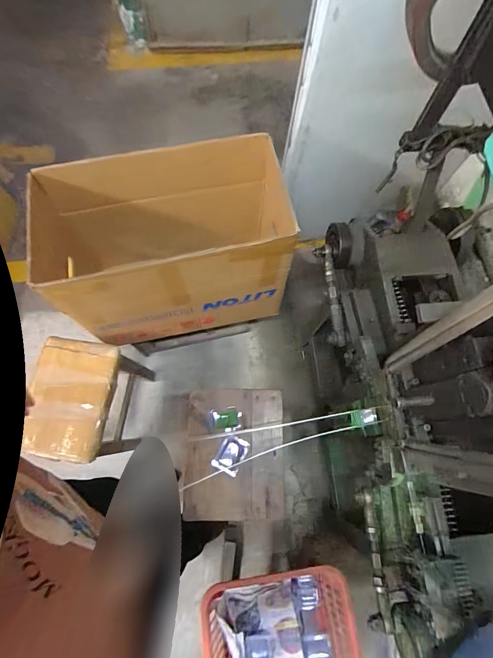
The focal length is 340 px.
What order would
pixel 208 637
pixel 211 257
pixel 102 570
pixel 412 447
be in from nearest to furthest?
1. pixel 102 570
2. pixel 412 447
3. pixel 211 257
4. pixel 208 637

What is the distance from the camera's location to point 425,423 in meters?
0.564

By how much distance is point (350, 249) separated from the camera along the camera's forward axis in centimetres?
90.3

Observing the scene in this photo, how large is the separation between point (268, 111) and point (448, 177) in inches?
43.88

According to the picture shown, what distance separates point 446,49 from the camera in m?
0.589

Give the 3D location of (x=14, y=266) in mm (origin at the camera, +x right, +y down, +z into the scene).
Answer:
(-1023, -277, 1495)

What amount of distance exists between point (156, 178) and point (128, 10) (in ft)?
5.207

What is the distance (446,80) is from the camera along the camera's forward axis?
56.9 cm

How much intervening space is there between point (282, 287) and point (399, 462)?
56.2 cm

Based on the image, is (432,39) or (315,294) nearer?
(432,39)

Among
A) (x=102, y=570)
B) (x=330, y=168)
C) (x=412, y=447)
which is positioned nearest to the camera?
(x=102, y=570)

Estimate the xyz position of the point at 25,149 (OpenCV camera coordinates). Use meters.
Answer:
(-1.136, -0.923, 1.738)

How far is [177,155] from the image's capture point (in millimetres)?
882

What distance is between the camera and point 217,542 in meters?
1.211

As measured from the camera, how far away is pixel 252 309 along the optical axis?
3.614 ft

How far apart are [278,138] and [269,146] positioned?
1341mm

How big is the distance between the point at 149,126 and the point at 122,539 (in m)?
2.085

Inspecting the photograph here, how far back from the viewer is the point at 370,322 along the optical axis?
2.681ft

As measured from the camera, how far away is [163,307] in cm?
96.5

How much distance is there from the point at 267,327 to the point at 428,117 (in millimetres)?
1037

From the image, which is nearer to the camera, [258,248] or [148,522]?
[148,522]

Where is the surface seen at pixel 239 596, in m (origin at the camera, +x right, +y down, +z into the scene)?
(-0.017, 0.706, 0.892)

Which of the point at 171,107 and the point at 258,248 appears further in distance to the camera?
the point at 171,107
